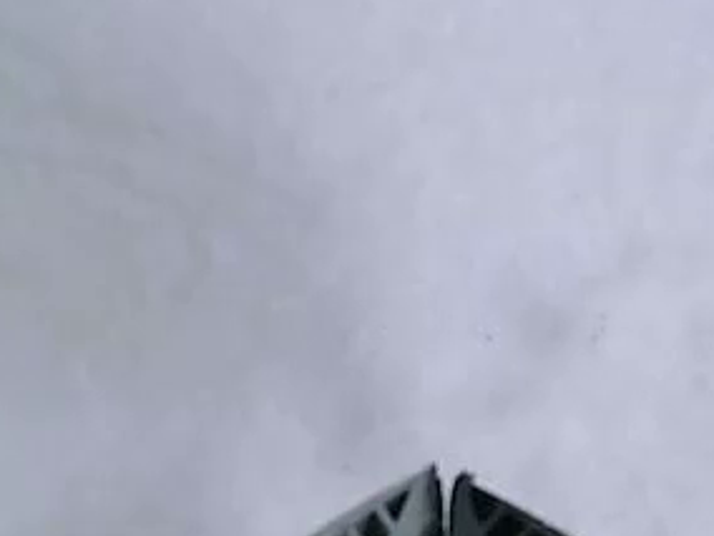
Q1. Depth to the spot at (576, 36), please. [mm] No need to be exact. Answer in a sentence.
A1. From where the picture was taken, the spot at (576, 36) is about 154mm away.

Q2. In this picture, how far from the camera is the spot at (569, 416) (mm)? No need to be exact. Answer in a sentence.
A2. The camera's distance to the spot at (569, 416) comes out to 151mm.

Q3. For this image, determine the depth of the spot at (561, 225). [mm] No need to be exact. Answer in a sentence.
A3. Measured from the camera, the spot at (561, 225) is 153mm away.

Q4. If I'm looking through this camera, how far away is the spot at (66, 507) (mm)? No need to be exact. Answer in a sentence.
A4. The z-distance from the camera to the spot at (66, 507) is 153mm.

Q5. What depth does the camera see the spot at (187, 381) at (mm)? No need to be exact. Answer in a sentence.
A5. Seen from the camera, the spot at (187, 381) lies at a depth of 154mm.

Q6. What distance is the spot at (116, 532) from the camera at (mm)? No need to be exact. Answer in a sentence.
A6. As far as I can tell, the spot at (116, 532) is 153mm from the camera.

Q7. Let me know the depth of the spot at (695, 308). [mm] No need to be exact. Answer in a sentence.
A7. The distance from the camera to the spot at (695, 308) is 152mm.

